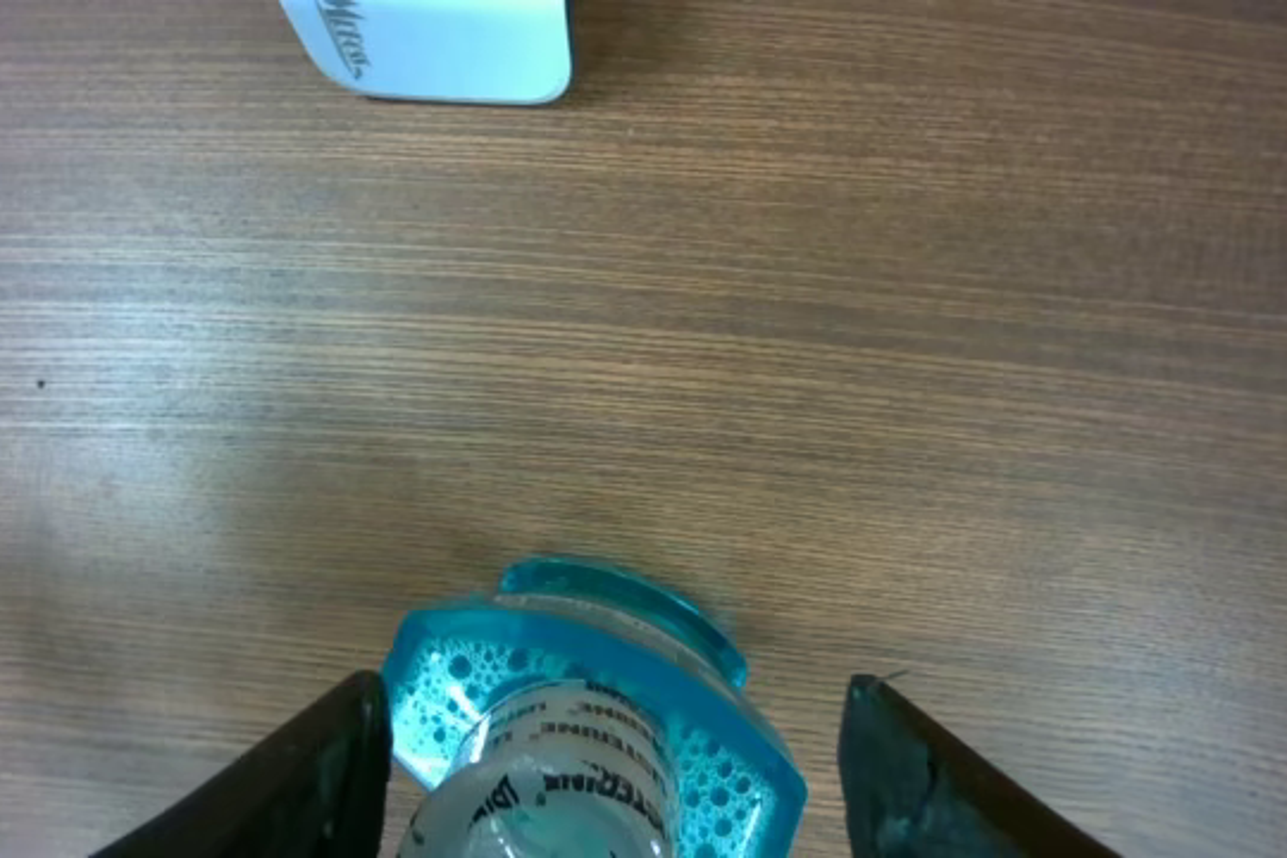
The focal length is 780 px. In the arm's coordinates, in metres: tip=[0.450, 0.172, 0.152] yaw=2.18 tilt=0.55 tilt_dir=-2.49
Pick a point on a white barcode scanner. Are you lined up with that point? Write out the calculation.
White barcode scanner: at (475, 51)
Where the gripper would land: (620, 664)
Gap right in the image ≈ -0.049 m
Gap up in the image ≈ 0.171 m
Image right, in the arm's axes = (cos(yaw), sin(yaw)) = (cos(2.18), sin(2.18)) = (-0.572, 0.820)
Image up, in the arm's axes = (-sin(yaw), cos(yaw)) = (-0.820, -0.572)
Move = gap right × image right + gap up × image up = -0.049 × (-0.572, 0.820) + 0.171 × (-0.820, -0.572) = (-0.112, -0.138) m
New position = tip + move = (0.450, 0.172) + (-0.112, -0.138) = (0.338, 0.034) m
Distance to move = √((-0.112)² + (-0.138)²) = 0.178 m
Lined up (within 0.02 m)? 0.178 ≥ 0.02, so no
